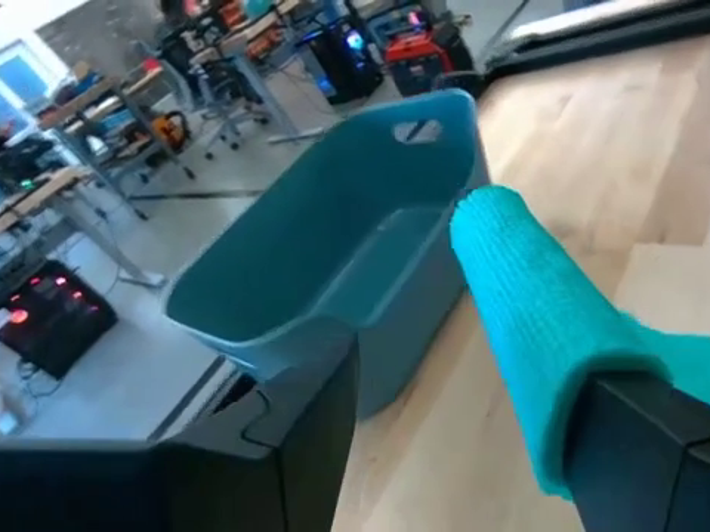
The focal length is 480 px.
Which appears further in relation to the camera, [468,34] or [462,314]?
[468,34]

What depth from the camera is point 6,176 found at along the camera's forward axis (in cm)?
284.0

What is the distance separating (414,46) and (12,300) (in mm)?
2436

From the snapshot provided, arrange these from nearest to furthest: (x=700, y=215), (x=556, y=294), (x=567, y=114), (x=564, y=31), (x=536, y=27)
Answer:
(x=556, y=294) < (x=700, y=215) < (x=567, y=114) < (x=564, y=31) < (x=536, y=27)

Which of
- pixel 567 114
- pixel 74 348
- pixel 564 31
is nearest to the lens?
pixel 567 114

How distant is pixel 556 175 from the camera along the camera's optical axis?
44.7 cm

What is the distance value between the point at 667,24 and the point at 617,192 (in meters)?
0.274

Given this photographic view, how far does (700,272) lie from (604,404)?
11.39 inches

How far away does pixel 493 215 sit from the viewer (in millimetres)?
118

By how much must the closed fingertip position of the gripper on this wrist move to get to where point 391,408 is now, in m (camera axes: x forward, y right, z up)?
(0.241, 0.007, -0.085)

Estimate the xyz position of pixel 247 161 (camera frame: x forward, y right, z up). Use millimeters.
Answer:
(3736, -806, 793)

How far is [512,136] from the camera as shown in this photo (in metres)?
0.541

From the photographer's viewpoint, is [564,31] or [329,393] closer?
[329,393]

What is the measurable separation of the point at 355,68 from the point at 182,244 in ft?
5.526

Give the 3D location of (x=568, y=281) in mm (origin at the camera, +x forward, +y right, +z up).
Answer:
(92, 43, -3)

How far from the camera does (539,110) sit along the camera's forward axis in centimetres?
55.4

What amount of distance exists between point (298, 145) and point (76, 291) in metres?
1.638

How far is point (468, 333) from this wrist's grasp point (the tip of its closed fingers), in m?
0.266

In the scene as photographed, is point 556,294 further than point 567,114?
No

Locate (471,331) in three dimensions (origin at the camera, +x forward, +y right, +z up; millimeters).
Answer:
(363, 90, -51)

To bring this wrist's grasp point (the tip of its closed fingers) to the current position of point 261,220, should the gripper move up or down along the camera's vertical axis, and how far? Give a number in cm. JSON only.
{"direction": "up", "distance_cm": 6.1}

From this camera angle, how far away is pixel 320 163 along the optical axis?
486 mm

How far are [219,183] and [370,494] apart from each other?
11.768ft

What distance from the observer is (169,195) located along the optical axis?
4122 millimetres

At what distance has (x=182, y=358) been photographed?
2207 mm

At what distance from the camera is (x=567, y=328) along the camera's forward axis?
0.081 metres

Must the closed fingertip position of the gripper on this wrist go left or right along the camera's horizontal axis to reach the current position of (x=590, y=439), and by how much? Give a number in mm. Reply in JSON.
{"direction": "right", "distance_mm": 19}
